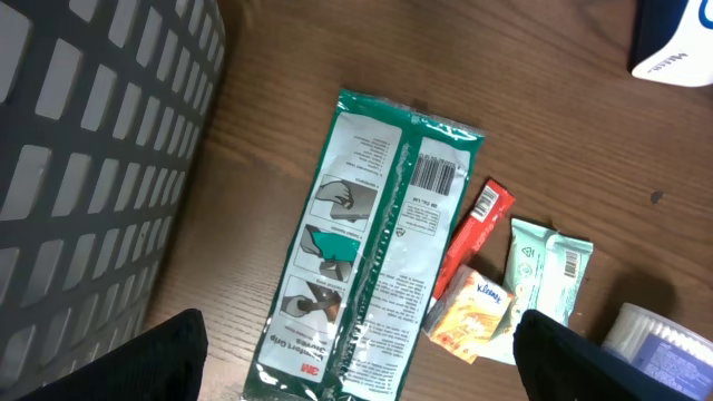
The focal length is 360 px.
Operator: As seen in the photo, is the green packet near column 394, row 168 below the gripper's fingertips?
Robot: no
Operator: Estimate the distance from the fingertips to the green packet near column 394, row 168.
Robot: 241 mm
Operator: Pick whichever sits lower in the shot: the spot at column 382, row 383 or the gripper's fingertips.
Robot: the spot at column 382, row 383
